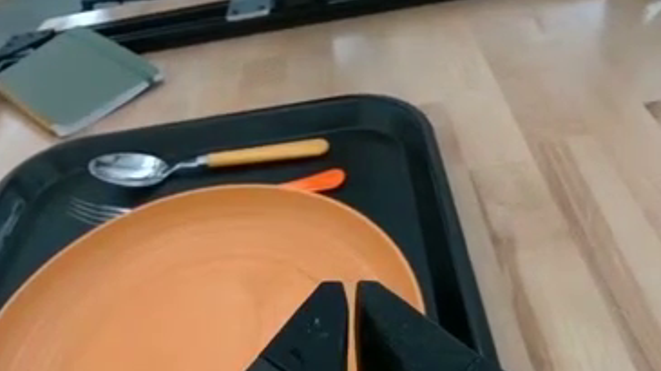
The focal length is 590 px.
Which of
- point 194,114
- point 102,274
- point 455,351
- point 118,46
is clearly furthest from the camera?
point 118,46

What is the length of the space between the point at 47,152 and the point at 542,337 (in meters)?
0.41

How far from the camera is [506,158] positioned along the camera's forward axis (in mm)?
425

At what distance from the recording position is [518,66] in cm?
52.2

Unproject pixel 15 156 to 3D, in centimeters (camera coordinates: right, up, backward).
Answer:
(-29.8, 2.7, -53.9)

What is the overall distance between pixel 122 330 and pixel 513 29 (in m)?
0.45

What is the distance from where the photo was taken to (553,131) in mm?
442

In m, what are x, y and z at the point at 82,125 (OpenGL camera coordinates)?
(-0.241, 0.058, -0.560)

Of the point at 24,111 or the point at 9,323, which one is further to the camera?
the point at 24,111

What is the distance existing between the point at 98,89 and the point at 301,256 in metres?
0.35

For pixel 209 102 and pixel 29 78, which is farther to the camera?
pixel 29 78

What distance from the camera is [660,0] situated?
57.2 centimetres

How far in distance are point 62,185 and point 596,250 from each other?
40.9 cm

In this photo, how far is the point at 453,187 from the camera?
0.41 meters

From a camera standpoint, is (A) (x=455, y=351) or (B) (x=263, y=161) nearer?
(A) (x=455, y=351)

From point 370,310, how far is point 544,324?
0.810 ft

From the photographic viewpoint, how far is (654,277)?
32.3 cm

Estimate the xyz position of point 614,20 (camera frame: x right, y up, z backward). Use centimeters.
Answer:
(26.0, 15.0, -55.8)

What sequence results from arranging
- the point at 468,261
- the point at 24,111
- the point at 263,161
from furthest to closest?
the point at 24,111 → the point at 263,161 → the point at 468,261

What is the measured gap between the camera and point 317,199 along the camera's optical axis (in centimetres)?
36.7

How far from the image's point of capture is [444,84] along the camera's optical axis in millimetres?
518

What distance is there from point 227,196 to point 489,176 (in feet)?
0.59

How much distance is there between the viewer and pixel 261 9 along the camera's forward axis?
66.5 cm
